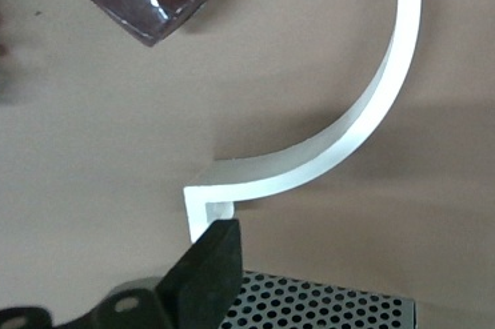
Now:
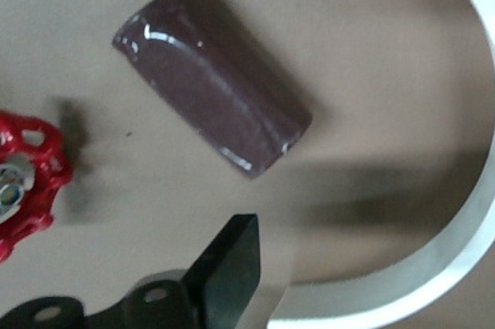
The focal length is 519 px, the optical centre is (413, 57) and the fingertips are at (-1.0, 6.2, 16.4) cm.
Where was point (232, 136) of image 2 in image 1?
[123, 2]
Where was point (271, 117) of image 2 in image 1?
out of view
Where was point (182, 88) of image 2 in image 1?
out of view
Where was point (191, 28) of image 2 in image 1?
out of view
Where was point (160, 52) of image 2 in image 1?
out of view
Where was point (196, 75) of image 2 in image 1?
out of view
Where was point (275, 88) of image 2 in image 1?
out of view
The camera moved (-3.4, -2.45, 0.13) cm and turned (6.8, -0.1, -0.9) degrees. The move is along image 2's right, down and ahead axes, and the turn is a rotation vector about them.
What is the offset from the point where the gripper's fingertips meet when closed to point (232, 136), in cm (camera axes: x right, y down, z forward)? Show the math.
Match in image 1: (123, 2)
Lens distortion: small
Without the rotation = (123, 2) rotated by (-6.8, 0.1, 0.9) degrees = (126, 59)
Shift in x = 126 - 232 = -106 px
Pixels from centre = 126 - 413 = -287 px
Depth = (focal length * move right - pixels from centre * move ahead) / shift = (519 * (-3.4) - (-287) * 0.13) / (-106) = (-1764.6 - (-37.31)) / (-106) = -1727.29 / (-106) = 16.3 cm
Right of the camera = (x - centre x) * depth / focal length = (232 - 413) * 16.3 / 519 = -5.7 cm
Down from the camera = (y - centre y) * depth / focal length = (136 - 57) * 16.3 / 519 = 2.5 cm
Offset = (right, down, depth) - fingertips = (-5.7, 2.5, 16.3) - (-1.0, 6.2, 16.4) = (-4.7, -3.7, -0.1) cm
Would closing now pinch that exact spot? no
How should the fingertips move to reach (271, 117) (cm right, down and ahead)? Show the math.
Match in image 1: out of view, so can't triangulate
Estimated depth ≈ 16.3 cm
Right of the camera = (x - centre x) * depth / focal length = (271 - 413) * 16.3 / 519 = -4.5 cm
Down from the camera = (y - centre y) * depth / focal length = (117 - 57) * 16.3 / 519 = 1.9 cm
Offset = (right, down, depth) - fingertips = (-4.5, 1.9, 16.3) - (-1.0, 6.2, 16.4) = (-3.5, -4.3, -0.1) cm
Would closing now pinch that exact spot? no
